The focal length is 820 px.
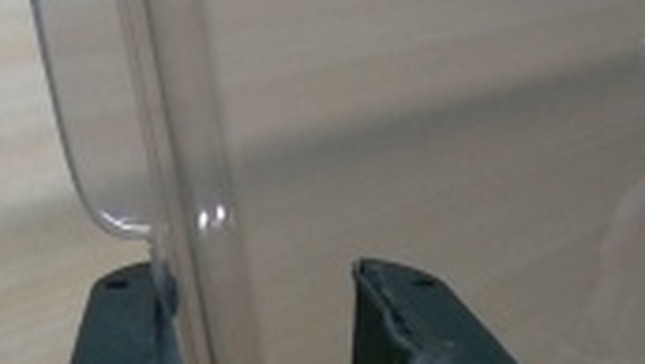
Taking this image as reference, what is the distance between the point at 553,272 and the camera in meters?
0.248

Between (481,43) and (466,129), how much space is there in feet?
0.129

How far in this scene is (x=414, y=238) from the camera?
22.7 centimetres

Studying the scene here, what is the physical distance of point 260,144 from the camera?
215mm

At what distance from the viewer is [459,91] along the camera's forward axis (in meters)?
0.270

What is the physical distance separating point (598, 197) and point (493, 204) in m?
0.046

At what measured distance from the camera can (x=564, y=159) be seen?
0.920 ft

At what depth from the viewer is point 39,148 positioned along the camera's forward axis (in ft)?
0.642

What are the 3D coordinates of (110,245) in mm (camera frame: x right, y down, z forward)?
(-50, 15, 186)

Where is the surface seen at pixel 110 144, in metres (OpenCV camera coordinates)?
(-0.049, -0.009, 0.183)

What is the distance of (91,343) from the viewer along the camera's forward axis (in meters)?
0.080

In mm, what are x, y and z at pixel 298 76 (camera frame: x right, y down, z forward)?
(-8, -29, 235)

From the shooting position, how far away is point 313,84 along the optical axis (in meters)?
0.237

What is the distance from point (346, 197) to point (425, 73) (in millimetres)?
63

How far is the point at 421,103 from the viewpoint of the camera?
0.259 meters
